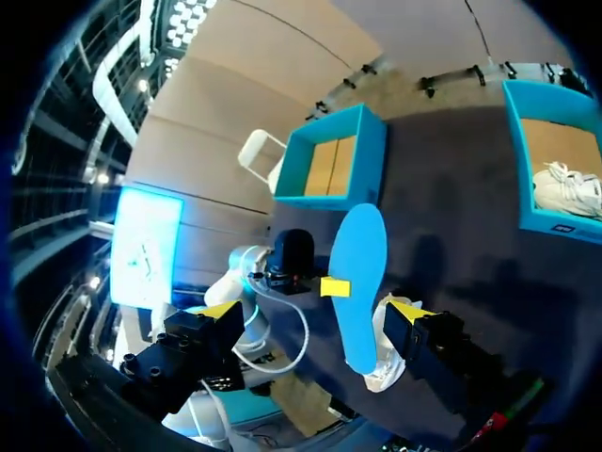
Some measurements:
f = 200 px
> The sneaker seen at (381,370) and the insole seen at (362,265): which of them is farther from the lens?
Farther: the sneaker
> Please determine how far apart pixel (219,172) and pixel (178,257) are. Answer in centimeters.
97.9 centimeters or so.
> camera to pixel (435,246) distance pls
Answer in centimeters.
Approximately 41.5 centimeters.
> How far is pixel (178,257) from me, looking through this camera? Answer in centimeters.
Looks like 169.6 centimeters.
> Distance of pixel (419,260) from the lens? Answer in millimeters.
Estimated at 440 millimeters.
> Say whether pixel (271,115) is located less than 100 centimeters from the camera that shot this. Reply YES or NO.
NO.
